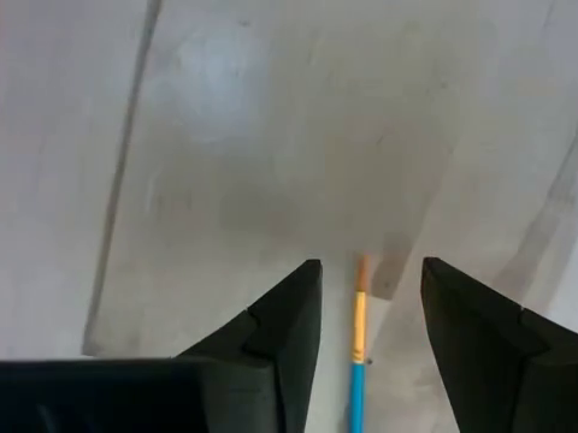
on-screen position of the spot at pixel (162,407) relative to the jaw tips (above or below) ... below
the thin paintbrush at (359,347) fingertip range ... 34 millimetres
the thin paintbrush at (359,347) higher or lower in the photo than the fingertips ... lower
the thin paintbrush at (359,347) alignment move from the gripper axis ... left by 5 millimetres / down by 32 millimetres
